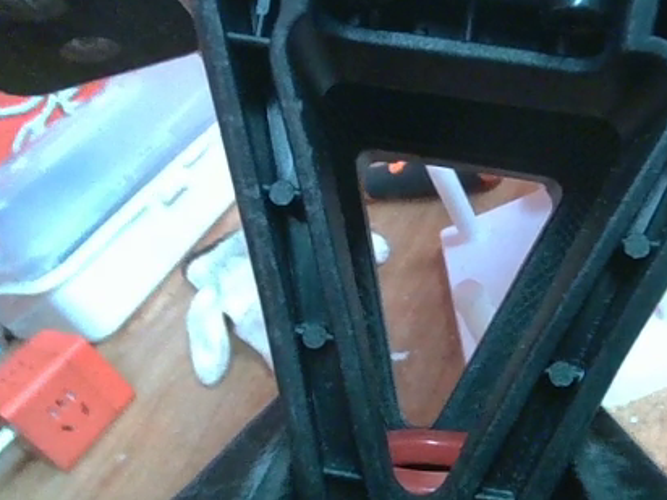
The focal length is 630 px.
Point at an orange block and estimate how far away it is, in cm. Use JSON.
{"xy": [54, 390], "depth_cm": 37.5}
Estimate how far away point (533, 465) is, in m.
0.065
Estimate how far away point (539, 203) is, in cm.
39.2
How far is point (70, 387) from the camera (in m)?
0.383
